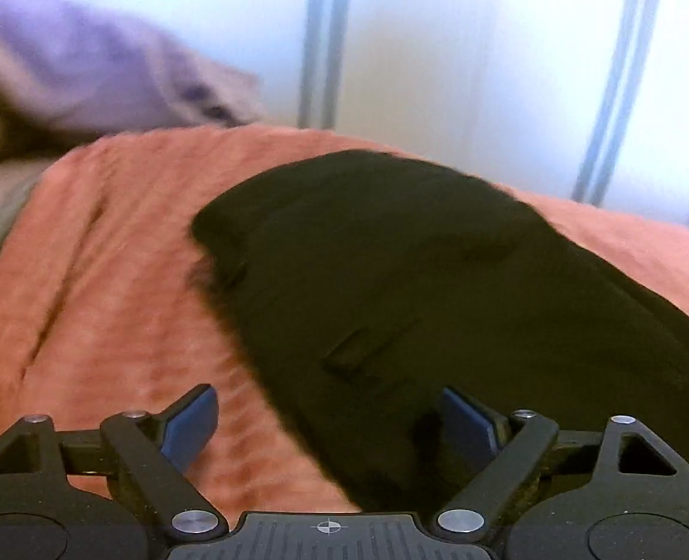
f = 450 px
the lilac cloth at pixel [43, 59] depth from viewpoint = 14.4 in
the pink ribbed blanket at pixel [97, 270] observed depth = 10.1 in
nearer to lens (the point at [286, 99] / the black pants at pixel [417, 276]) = the black pants at pixel [417, 276]
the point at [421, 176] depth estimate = 10.7 in
